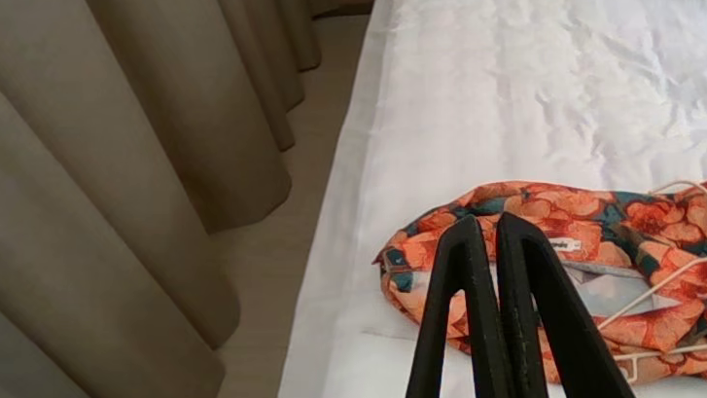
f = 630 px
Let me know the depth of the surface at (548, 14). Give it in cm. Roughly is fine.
107 centimeters
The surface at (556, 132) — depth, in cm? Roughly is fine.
85 centimeters
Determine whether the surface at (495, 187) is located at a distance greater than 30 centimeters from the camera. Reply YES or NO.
YES
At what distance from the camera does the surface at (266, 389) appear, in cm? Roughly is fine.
118 centimeters
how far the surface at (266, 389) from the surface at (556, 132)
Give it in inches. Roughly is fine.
28 inches
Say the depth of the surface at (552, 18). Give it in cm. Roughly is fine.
106 centimeters
